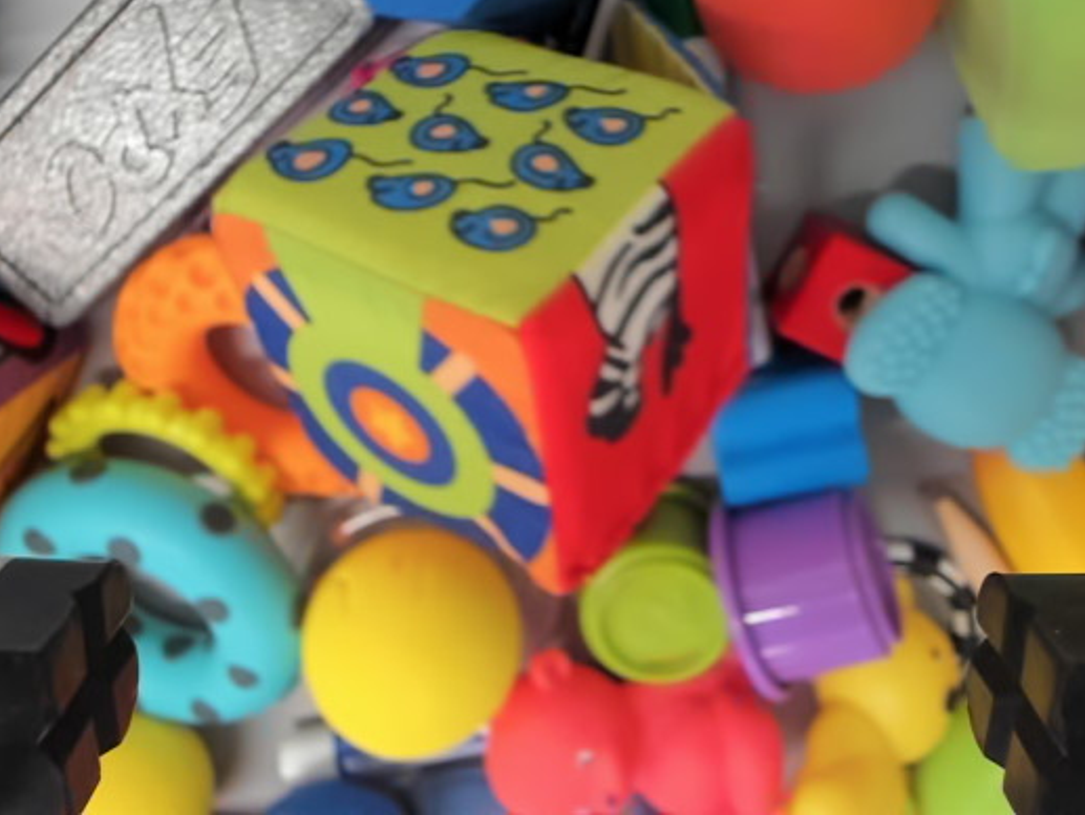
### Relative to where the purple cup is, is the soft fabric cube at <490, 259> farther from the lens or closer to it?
closer

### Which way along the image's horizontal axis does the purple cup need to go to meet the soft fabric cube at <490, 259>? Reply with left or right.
left

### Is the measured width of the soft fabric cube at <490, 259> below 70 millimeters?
nope

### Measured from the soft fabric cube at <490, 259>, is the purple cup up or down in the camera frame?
down

